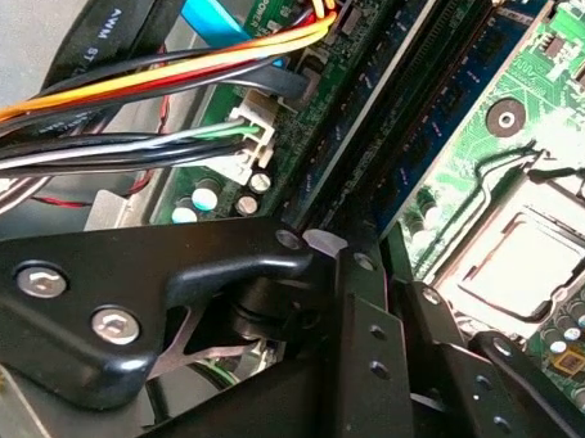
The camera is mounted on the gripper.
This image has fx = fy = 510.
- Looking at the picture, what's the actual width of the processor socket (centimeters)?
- 5.4 centimetres
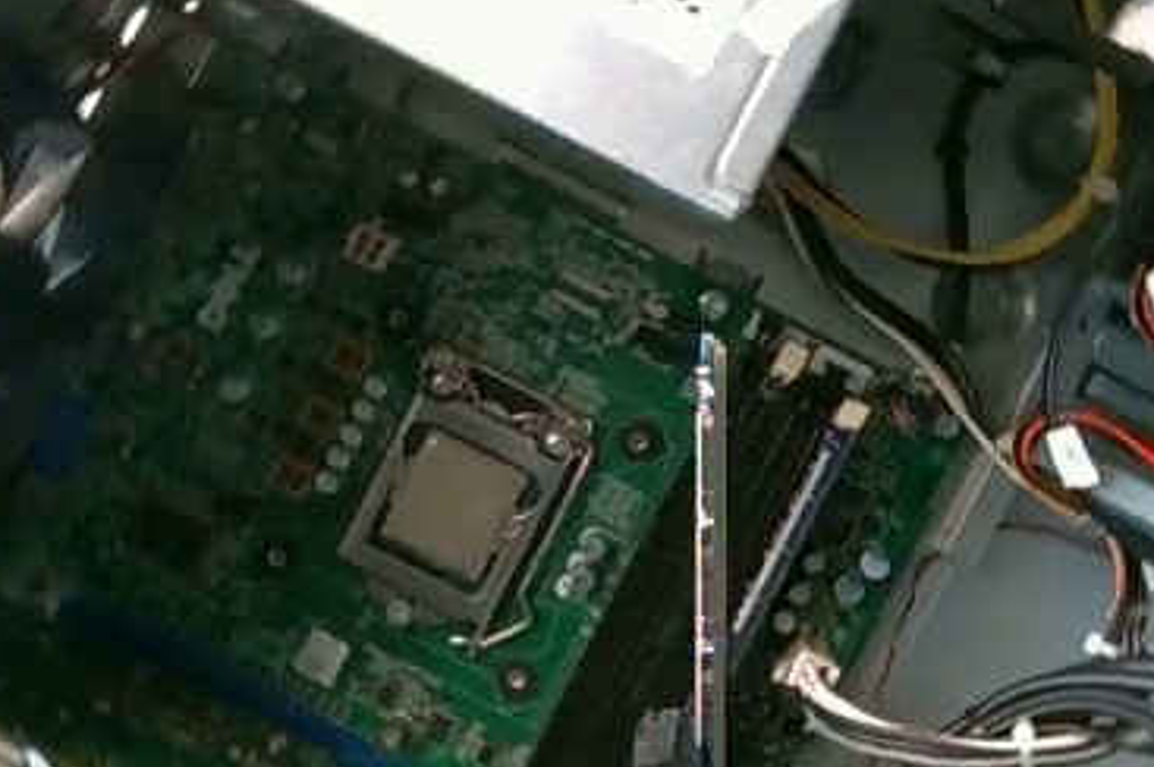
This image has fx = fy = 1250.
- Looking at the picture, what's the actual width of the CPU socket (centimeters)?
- 4.7 centimetres
